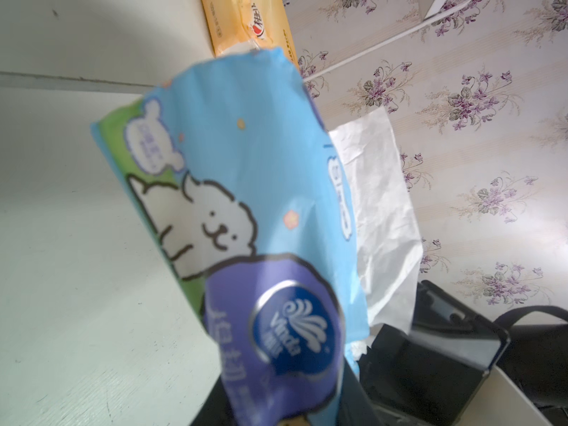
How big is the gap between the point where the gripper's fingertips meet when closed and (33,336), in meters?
0.224

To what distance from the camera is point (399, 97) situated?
24.17 inches

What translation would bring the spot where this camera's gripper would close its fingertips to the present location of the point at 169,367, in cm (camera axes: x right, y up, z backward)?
(-13.6, -12.0, -18.9)

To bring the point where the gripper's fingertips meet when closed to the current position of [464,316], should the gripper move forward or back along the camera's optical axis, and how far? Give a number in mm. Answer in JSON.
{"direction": "forward", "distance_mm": 87}

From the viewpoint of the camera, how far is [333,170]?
0.067m

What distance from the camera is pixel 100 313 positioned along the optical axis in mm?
234

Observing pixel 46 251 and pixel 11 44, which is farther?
pixel 46 251

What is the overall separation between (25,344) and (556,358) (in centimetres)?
41.6

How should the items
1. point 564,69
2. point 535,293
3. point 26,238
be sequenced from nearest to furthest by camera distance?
point 26,238, point 564,69, point 535,293

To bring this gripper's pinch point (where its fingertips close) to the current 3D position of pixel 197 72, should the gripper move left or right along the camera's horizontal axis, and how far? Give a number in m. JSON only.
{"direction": "left", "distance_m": 0.021}

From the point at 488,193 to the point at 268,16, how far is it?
0.660m

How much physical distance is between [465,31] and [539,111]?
0.237m

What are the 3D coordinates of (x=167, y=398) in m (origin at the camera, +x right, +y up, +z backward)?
(-0.131, -0.197, -0.276)

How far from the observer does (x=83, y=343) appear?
219 millimetres

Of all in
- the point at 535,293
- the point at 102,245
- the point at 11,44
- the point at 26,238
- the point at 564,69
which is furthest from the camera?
the point at 535,293

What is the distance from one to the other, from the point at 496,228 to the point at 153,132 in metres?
0.796

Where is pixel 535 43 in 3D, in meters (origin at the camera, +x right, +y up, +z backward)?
(0.543, 0.343, -0.497)

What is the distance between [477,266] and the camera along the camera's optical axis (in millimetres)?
637

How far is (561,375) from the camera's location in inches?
7.30

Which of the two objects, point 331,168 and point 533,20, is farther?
point 533,20

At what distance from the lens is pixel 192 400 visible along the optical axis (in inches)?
11.92

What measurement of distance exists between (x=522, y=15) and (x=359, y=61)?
0.339 metres

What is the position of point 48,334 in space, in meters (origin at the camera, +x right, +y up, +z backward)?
(-0.191, -0.093, -0.200)

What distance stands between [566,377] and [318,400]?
0.847 feet

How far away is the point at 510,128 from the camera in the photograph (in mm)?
546

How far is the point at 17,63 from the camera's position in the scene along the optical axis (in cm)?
8.6

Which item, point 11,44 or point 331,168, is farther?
point 11,44
